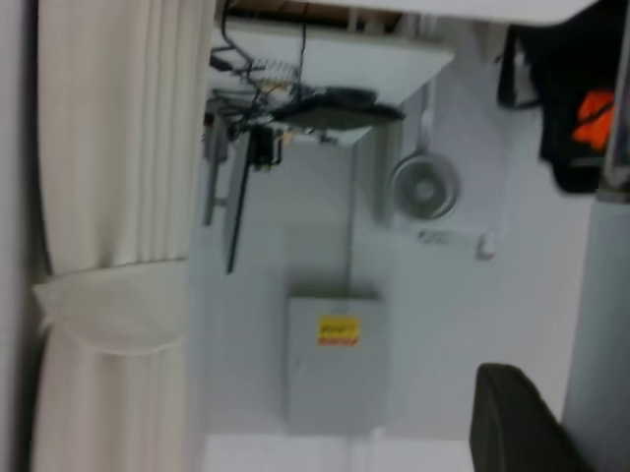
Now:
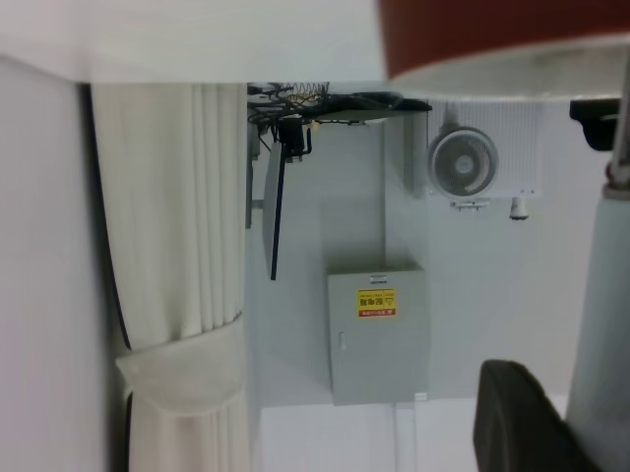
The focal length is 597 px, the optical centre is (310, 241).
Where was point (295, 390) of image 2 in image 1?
[246, 419]
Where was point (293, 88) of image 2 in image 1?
[265, 69]
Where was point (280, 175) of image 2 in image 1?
[244, 170]
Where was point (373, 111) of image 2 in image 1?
[346, 113]
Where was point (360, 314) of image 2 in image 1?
[320, 340]
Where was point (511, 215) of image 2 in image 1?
[478, 253]
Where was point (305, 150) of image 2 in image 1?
[274, 161]
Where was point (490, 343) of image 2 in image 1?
[450, 381]
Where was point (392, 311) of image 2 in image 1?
[353, 340]
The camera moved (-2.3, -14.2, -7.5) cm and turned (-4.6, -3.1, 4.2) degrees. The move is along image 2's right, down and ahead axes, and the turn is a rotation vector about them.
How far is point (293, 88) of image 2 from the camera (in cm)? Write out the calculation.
In image 1: (265, 69)
Lens distortion: small
Without the rotation = (265, 69) rotated by (4.6, 3.1, -4.2) degrees = (282, 19)
Disparity in y = 19 - 88 = -69 px
Pixels from centre = 19 - 241 = -222 px
Depth = (focal length * move down - pixels from centre * move ahead) / disparity = (597 * (-14.2) - (-222) * (-7.5)) / (-69) = (-8477.4 - 1665) / (-69) = -10142.4 / (-69) = 147.0 cm
